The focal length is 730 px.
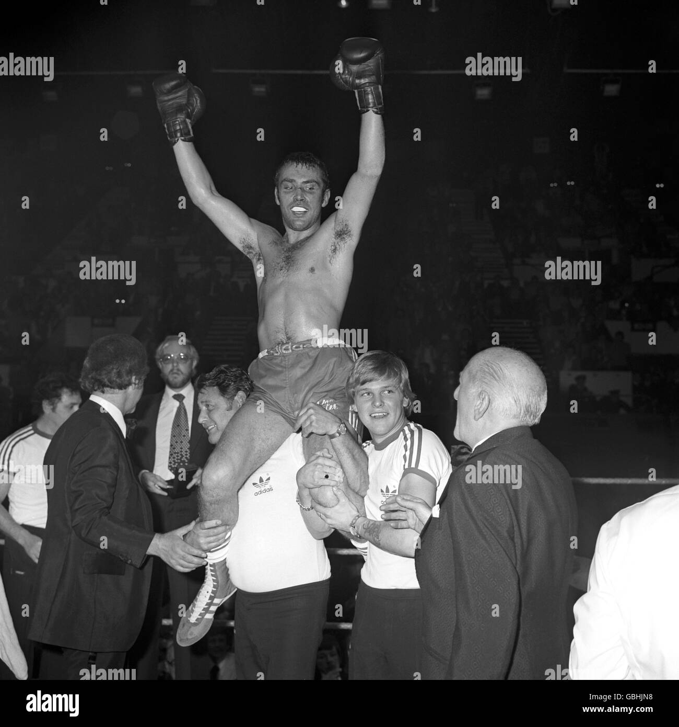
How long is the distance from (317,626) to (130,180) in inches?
390

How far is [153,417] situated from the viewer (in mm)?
3520

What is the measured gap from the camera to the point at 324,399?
255cm

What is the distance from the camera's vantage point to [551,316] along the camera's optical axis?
8680mm

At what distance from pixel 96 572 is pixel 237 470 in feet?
1.82

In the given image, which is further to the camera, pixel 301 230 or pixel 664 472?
pixel 664 472

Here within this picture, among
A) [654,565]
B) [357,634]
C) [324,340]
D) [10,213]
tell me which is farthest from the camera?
[10,213]

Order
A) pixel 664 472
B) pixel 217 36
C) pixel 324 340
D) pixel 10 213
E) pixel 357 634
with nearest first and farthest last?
pixel 357 634 → pixel 324 340 → pixel 664 472 → pixel 217 36 → pixel 10 213

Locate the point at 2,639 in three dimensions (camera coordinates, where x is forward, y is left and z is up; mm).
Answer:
(2549, 1181, -967)

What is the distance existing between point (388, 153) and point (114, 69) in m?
4.34

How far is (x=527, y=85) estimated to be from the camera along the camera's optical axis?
374 inches

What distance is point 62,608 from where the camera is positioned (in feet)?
7.61

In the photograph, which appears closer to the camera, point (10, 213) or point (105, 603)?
point (105, 603)

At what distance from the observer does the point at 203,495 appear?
7.76 ft

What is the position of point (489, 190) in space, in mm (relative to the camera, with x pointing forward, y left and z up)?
(11062, -2283, 2624)

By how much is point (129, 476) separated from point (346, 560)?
6.50ft

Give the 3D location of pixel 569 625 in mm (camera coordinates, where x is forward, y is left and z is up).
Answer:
(3393, -1073, -1221)

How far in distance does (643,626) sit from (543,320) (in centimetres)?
771

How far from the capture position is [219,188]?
969 centimetres

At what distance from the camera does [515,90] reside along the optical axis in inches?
390

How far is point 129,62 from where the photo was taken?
746 cm

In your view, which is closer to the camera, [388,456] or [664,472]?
[388,456]

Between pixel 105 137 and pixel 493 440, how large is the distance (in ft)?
12.7
